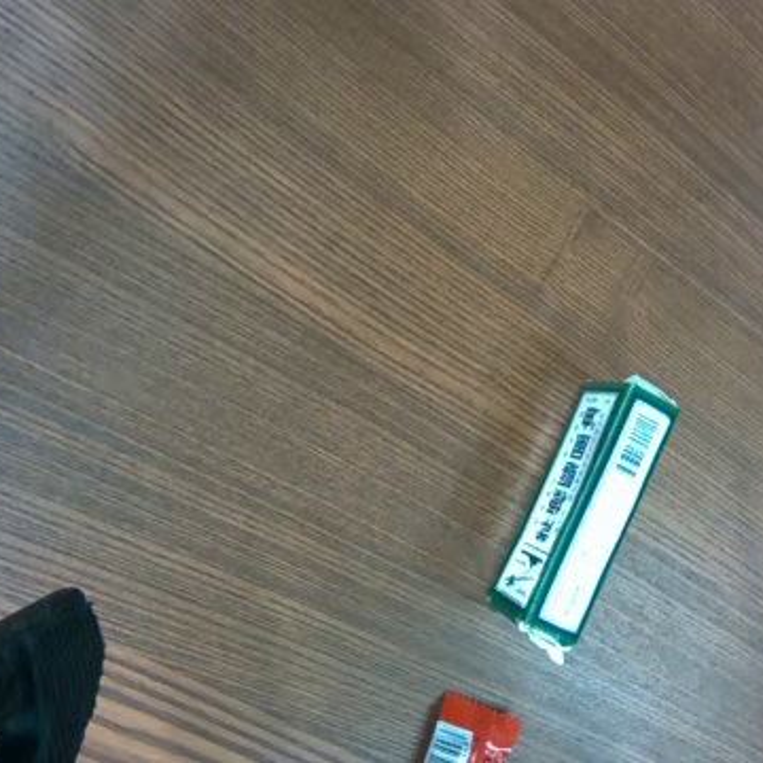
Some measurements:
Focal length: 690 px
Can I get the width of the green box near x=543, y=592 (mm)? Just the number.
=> 35
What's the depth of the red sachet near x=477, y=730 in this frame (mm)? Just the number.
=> 258
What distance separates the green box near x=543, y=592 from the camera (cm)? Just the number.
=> 23.5
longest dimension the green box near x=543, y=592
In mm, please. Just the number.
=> 98
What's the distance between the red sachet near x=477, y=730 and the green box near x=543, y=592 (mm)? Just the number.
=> 67
